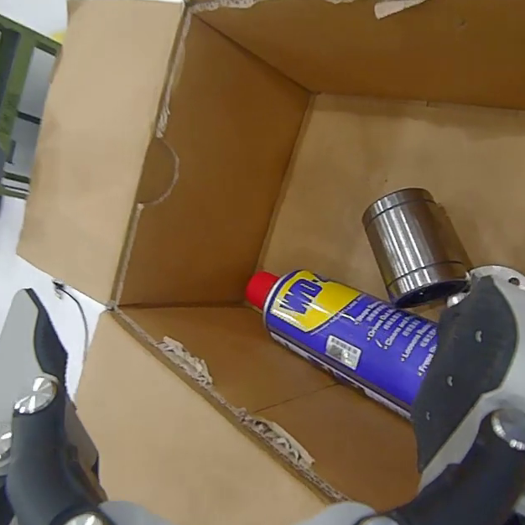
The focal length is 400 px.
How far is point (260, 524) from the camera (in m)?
0.192
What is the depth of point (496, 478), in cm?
6.2
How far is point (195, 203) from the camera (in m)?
0.327
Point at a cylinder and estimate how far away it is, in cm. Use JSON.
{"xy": [412, 247], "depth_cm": 25.8}
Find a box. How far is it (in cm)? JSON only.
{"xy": [485, 63], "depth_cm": 21.3}
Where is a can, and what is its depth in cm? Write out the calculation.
Pixel: (341, 335)
Endpoints: (322, 366), (352, 288)
Size in the image = sqrt((352 - 322)^2 + (366 - 288)^2) = 84 px
True size: about 6.0 cm
Depth = focal length * true size / size in the image = 400 * 6.0 / 84 = 28.6 cm
